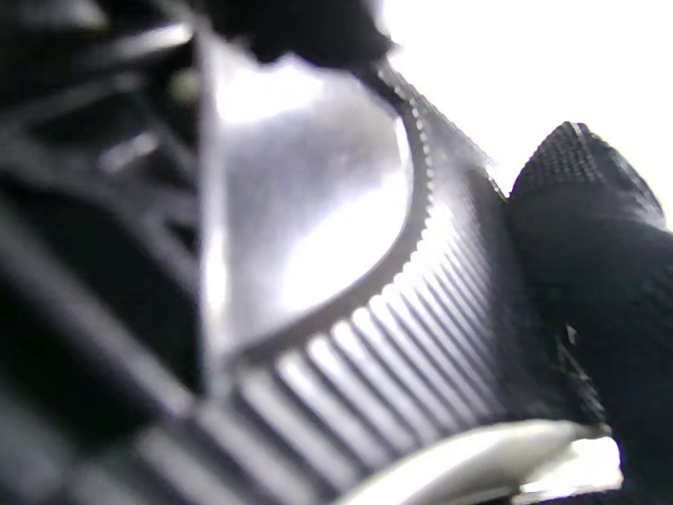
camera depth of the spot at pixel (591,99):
0.599 m
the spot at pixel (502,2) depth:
0.585 m
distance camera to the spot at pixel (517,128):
0.557 m
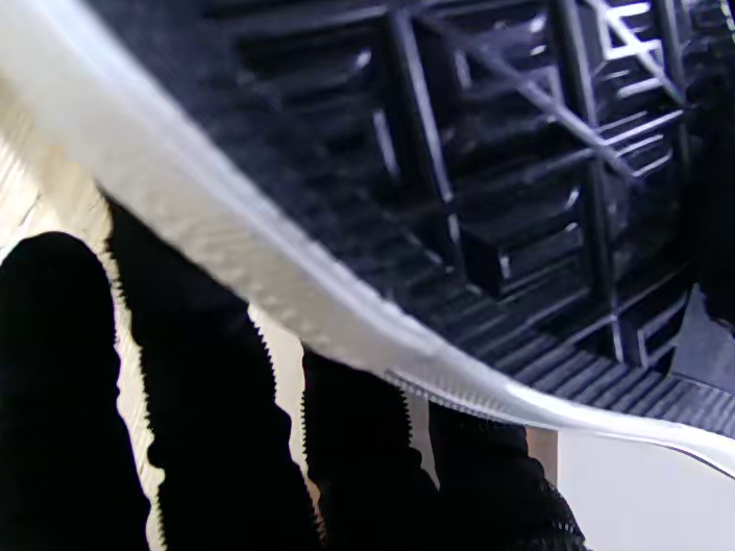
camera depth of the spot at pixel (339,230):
0.050 m
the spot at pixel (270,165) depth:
0.046 m
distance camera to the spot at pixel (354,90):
0.053 m
